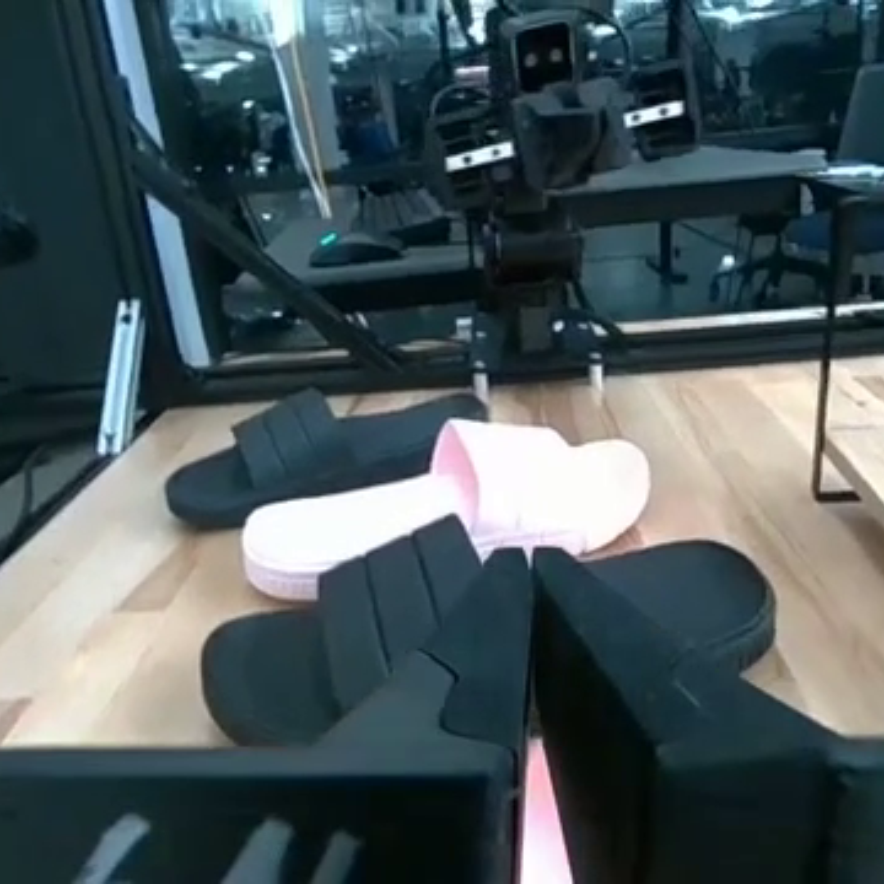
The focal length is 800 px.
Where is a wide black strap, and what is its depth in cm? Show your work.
Position in the image: (288, 438)
Opposite edges: (241, 458), (338, 421)
Apparent size = sqrt((338 - 241)**2 + (458 - 421)**2) = 104 px
Actual size ~ 6.9 cm
Distance from the camera = focal length * actual size / apparent size = 800 * 6.9 / 104 = 53.1 cm
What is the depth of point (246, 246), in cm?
73.9
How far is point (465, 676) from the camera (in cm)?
6.9
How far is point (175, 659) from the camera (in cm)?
39.5
